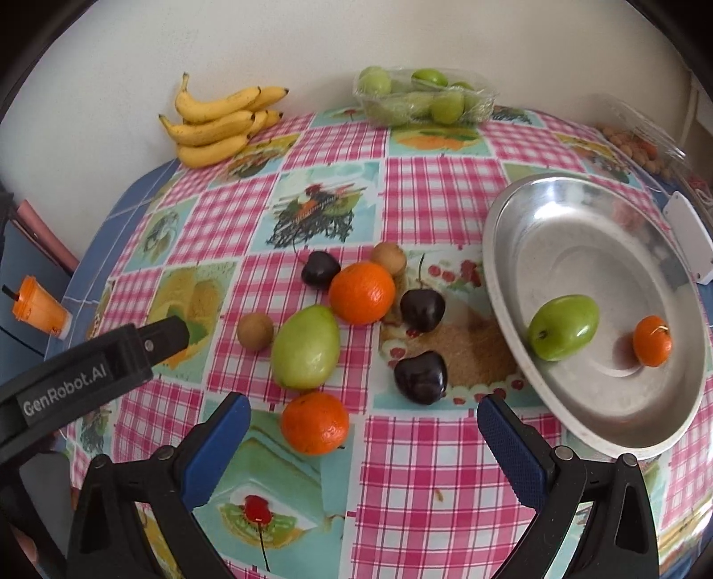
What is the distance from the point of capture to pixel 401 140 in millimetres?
273

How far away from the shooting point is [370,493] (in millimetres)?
132

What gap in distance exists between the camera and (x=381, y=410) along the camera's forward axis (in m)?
0.15

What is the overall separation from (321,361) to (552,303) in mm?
139

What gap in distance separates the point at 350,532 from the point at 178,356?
0.630ft

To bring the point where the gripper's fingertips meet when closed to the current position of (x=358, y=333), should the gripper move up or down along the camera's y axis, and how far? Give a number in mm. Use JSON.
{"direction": "up", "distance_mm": 24}

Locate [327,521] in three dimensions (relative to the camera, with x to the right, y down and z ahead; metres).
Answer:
(-0.020, 0.122, 0.126)

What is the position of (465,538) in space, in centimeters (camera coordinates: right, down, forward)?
(5.9, 12.6, 10.7)

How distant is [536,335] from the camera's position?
0.14 meters

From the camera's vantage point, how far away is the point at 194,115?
297 millimetres

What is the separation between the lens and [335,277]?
169 millimetres

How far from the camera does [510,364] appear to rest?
150mm

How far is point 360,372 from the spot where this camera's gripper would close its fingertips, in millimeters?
38

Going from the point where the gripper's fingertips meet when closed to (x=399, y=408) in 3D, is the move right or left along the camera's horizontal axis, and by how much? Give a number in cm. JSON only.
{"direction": "right", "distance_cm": 2.1}

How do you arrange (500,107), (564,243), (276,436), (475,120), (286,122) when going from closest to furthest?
(276,436) < (564,243) < (475,120) < (500,107) < (286,122)

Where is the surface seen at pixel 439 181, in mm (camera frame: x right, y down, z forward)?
(74, -126, 232)

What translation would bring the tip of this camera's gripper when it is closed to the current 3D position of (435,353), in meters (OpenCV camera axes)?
(0.039, -0.015, 0.013)

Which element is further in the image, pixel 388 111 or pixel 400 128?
pixel 400 128

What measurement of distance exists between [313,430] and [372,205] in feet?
0.62

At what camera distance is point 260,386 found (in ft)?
0.57

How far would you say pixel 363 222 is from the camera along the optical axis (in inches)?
8.79

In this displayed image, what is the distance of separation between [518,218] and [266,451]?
24.7cm

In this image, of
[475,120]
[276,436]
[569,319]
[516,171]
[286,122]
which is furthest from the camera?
[286,122]

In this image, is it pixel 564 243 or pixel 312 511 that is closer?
pixel 312 511

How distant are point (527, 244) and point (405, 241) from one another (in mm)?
100

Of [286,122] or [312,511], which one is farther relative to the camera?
[286,122]

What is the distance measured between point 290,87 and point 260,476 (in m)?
0.53
